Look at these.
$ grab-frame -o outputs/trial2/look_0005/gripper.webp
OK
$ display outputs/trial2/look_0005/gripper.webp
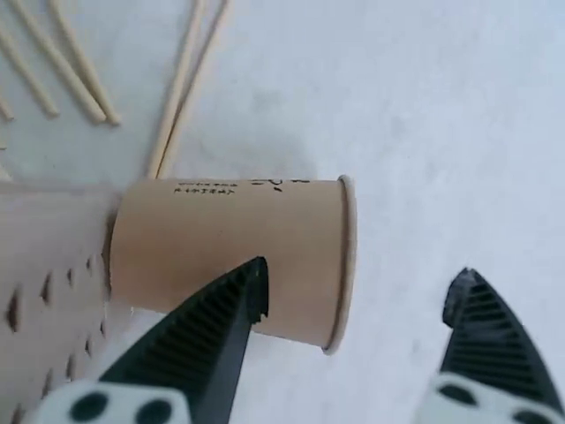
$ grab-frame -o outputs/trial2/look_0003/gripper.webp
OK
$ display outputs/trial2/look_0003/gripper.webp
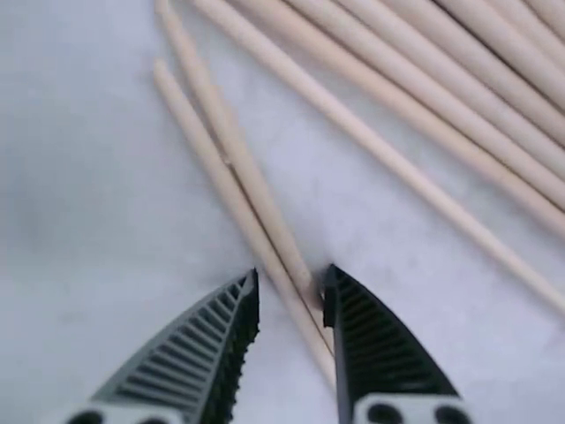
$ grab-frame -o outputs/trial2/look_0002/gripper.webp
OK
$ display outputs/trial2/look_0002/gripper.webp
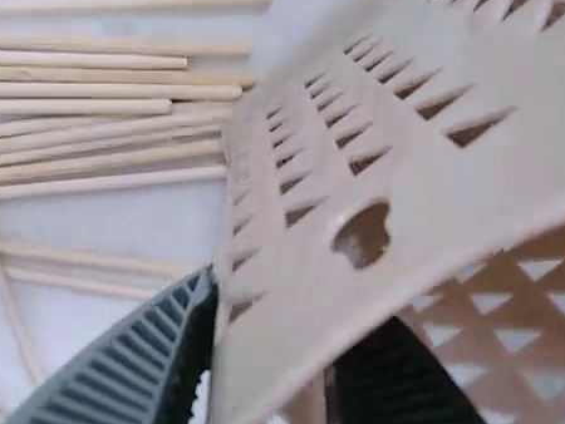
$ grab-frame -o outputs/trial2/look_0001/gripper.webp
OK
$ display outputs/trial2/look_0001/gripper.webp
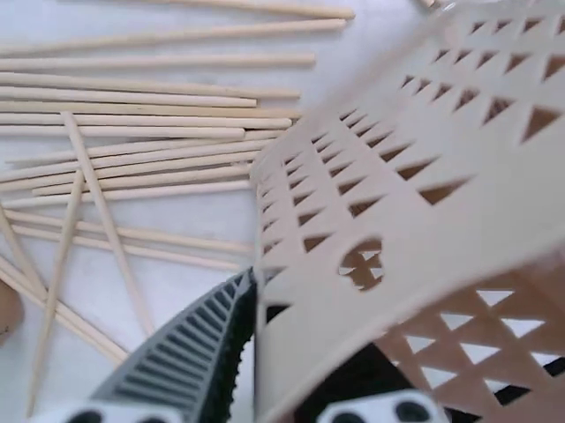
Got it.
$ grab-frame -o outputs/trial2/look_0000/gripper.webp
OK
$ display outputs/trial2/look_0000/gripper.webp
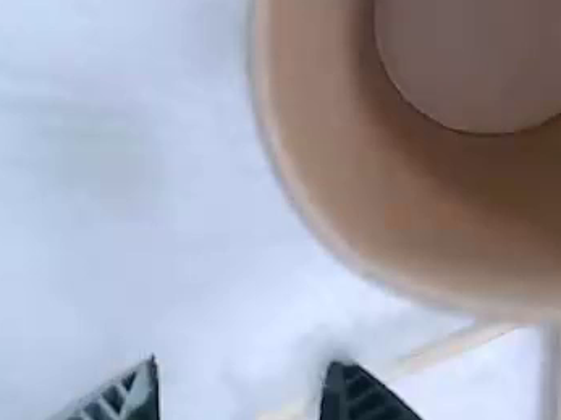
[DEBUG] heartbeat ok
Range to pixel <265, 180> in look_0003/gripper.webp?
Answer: 13.0 centimetres
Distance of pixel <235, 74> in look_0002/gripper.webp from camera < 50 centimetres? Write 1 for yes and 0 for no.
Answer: 1
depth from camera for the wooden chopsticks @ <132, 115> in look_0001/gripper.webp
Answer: 20.0 centimetres
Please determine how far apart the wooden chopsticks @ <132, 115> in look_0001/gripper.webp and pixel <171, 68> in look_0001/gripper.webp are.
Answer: 3.0 centimetres
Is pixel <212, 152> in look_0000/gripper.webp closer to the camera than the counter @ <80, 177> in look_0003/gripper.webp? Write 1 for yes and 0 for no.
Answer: 0
